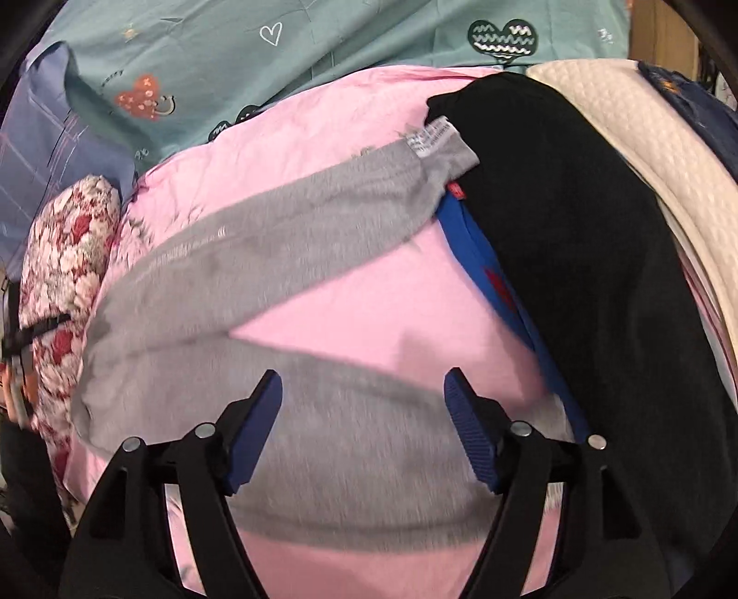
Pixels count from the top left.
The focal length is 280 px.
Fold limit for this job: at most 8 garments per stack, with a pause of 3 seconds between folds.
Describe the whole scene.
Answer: A pair of gray pants is spread out on a pink sheet, with an open two-fingered gripper above it. Black and blue fabric and a cream quilted item lie to the right, while a floral item is on the left. A teal fabric with heart designs runs along the top.
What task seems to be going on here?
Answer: Sorting or folding clothes
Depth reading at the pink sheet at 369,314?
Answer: The pink sheet at 369,314 appears at a camera distance of 264 millimeters.
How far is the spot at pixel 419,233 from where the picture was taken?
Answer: The spot at pixel 419,233 sits 286 millimeters from the camera.
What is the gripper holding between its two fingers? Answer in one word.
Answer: Nothing
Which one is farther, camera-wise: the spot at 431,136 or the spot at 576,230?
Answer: Measured from the camera, the farther of the spot at 431,136 and the spot at 576,230 is the spot at 431,136.
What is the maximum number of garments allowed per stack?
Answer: At most 8 garments are allowed per stack.
